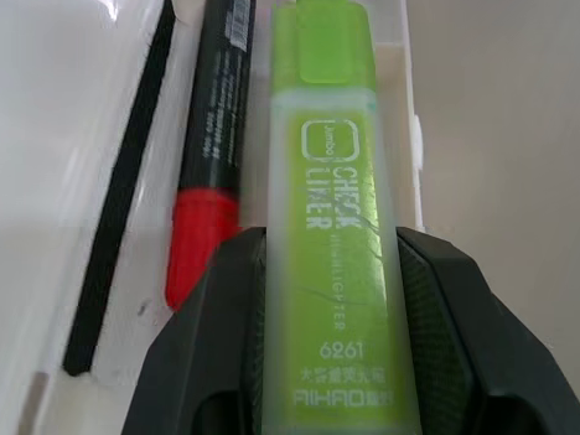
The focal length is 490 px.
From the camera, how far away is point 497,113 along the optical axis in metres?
0.152

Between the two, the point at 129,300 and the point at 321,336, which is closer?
the point at 321,336

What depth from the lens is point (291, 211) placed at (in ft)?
0.294

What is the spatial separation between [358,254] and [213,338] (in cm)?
3.2

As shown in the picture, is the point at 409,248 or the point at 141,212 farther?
the point at 141,212

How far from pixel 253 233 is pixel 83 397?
5.9 cm

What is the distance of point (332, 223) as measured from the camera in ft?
0.287

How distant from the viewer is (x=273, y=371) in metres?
0.078

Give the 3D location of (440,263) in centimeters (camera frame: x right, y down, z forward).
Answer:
(2.3, 0.7, 7.4)

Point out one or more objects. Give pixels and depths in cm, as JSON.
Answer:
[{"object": "green marker", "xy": [333, 283], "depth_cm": 8.3}, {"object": "thin black strip", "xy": [123, 193], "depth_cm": 13.9}]

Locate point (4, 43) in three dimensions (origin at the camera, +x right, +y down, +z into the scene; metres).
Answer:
(-0.074, -0.045, 0.125)

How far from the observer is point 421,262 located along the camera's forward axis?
0.248 feet

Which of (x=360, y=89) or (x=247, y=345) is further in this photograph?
(x=360, y=89)

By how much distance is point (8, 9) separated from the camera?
0.128 m

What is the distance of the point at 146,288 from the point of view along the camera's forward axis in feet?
0.422

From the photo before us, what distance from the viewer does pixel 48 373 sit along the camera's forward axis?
10.8 centimetres

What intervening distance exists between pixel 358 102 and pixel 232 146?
5.4cm

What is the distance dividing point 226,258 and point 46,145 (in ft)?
0.252
